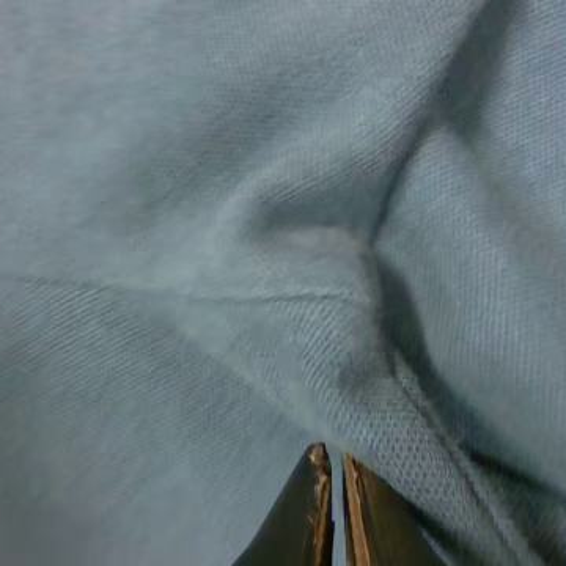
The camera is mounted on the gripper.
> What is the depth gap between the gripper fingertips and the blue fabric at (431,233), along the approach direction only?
roughly 0.024 meters
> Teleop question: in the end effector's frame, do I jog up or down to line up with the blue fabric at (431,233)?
up
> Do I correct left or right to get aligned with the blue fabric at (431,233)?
right
